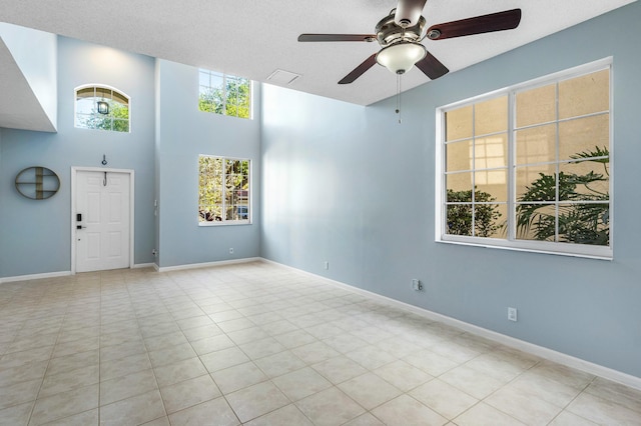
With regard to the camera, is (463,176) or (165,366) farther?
(463,176)

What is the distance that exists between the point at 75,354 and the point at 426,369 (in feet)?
9.82

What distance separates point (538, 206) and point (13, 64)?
198 inches

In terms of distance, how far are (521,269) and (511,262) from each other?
103mm

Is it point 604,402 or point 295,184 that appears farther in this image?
point 295,184

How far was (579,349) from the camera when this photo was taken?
8.15ft

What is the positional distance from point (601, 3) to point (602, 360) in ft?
8.65

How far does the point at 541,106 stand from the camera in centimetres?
285

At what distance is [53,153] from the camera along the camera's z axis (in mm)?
5629

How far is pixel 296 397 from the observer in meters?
2.11

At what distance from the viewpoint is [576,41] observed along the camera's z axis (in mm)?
2520

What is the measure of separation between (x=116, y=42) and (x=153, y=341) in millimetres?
2737

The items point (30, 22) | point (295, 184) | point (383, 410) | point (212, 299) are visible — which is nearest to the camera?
point (383, 410)

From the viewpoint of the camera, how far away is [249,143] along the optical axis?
715cm

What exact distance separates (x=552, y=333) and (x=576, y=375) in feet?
1.09

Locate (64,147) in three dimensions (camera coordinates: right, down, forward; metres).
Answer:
(-4.69, -1.20, 5.72)

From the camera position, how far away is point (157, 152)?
6.25 meters

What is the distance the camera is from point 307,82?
359 cm

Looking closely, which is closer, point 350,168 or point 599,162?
point 599,162

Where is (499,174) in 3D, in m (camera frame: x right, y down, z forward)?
(1.80, -0.39, 3.14)

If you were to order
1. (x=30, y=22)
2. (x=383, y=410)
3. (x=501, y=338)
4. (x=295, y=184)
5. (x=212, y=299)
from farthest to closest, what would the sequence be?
(x=295, y=184) → (x=212, y=299) → (x=501, y=338) → (x=30, y=22) → (x=383, y=410)

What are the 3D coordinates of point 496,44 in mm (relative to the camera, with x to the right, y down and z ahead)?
(1574, -1511, 2797)

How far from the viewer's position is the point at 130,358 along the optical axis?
2.67 meters
